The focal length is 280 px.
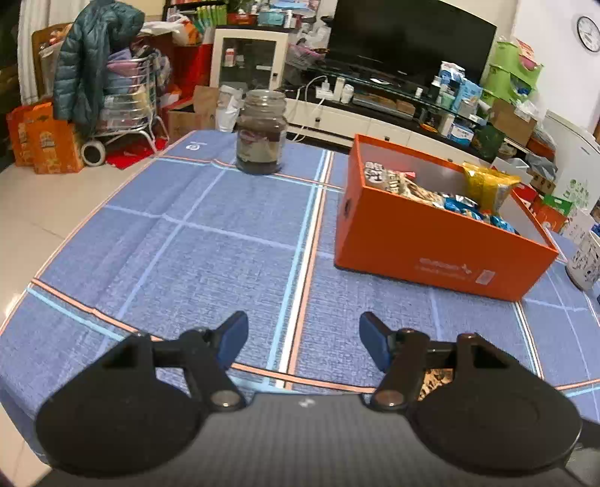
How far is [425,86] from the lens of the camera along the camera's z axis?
1.45m

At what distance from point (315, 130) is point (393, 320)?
145.4 centimetres

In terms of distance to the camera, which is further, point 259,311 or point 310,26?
point 310,26

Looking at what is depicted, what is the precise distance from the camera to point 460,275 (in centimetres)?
29.7

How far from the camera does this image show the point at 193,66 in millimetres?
1333

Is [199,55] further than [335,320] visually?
Yes

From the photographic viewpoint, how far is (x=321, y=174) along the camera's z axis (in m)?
0.47

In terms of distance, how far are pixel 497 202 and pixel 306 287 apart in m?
0.31

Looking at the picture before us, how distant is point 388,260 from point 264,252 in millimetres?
137

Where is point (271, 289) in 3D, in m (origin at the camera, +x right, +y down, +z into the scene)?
(-0.037, 0.040, 0.274)

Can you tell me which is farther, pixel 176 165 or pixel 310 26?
pixel 310 26

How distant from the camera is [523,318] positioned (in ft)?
1.00

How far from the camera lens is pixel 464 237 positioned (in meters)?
0.26

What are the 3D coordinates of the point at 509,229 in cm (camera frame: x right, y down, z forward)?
(28.7, -2.8, 32.7)

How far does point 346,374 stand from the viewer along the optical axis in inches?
8.68

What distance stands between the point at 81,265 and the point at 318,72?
159.7 cm

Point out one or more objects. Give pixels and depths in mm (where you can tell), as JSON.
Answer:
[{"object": "printed pale packet", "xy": [394, 180], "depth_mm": 342}, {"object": "white patterned cup", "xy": [587, 262]}, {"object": "yellow bag", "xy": [487, 184], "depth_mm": 342}, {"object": "open orange cardboard box", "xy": [431, 244], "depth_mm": 273}]

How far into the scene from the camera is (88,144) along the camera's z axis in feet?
3.26
